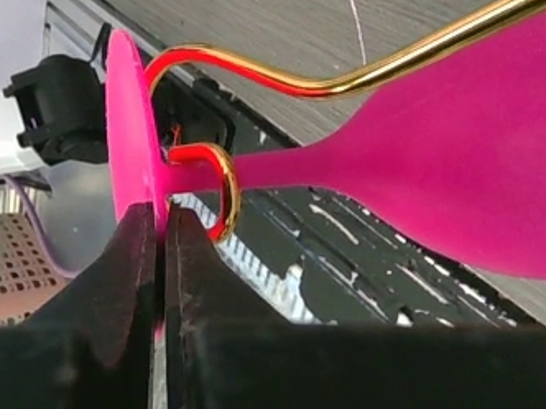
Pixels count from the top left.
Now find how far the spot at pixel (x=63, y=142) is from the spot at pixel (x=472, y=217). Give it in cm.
40.6 centimetres
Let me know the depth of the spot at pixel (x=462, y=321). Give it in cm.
41.6 centimetres
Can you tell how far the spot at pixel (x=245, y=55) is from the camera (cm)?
51.9 centimetres
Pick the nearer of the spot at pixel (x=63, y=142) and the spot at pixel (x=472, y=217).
the spot at pixel (x=472, y=217)
